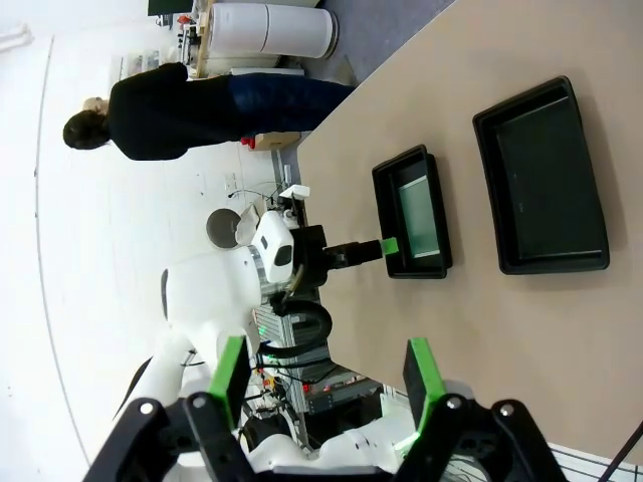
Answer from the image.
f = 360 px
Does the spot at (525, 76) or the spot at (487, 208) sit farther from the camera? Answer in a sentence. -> The farther one is the spot at (487, 208).
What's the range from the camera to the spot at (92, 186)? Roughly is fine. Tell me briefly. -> Roughly 284 cm.
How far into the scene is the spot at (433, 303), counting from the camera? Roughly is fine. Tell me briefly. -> Somewhere near 55 cm.
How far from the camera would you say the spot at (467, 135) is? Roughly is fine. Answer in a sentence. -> It's roughly 43 cm from the lens.
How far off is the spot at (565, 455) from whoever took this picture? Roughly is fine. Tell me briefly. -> Approximately 43 cm.
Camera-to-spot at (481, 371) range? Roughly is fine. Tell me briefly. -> Roughly 46 cm from the viewpoint.
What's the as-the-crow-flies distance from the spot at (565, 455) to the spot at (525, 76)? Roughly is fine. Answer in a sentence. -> I'd say 57 cm.
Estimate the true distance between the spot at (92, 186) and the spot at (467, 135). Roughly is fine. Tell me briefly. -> roughly 337 cm
